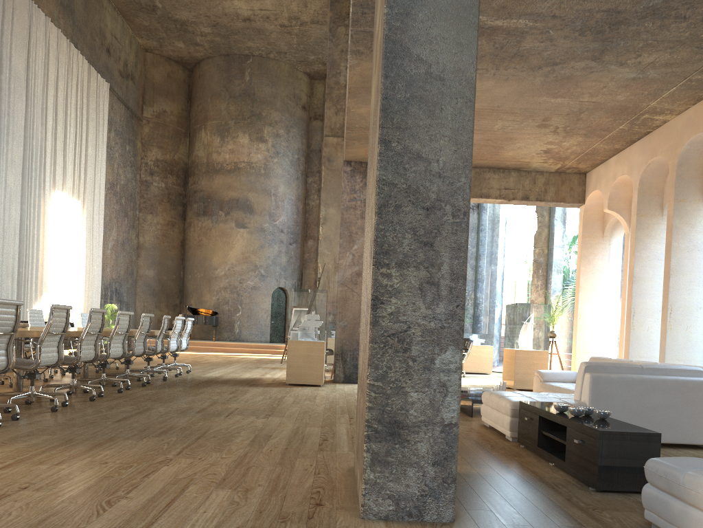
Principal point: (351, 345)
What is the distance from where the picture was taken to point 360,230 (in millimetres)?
10490

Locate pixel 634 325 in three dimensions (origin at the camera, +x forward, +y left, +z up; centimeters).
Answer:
(874, -409, 29)

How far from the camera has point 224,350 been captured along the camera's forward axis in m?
21.3

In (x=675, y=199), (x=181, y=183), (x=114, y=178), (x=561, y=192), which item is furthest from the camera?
(x=181, y=183)

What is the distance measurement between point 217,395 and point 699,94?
684cm

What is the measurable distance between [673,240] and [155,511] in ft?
24.2

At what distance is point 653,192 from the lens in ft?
28.6

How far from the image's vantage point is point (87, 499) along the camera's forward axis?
297 centimetres

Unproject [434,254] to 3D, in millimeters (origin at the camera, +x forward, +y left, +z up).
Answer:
(2832, -392, 430)

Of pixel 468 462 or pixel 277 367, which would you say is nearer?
pixel 468 462

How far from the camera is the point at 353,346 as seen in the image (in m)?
10.5

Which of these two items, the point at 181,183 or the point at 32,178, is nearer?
the point at 32,178

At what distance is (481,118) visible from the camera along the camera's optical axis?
8.15 meters

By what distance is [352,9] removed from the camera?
5.57 metres

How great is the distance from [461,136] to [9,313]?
4.03 m

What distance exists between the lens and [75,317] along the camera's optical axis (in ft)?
59.3

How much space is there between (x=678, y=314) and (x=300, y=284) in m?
19.0

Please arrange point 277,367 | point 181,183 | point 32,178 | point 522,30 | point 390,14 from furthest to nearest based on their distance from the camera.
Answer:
point 181,183 > point 32,178 > point 277,367 > point 522,30 > point 390,14

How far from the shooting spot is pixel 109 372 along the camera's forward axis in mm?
10577

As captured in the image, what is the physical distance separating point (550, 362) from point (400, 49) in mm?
9252

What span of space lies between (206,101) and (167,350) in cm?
1735

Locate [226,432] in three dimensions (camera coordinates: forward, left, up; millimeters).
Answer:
(5026, 1044, -724)

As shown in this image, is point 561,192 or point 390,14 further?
point 561,192
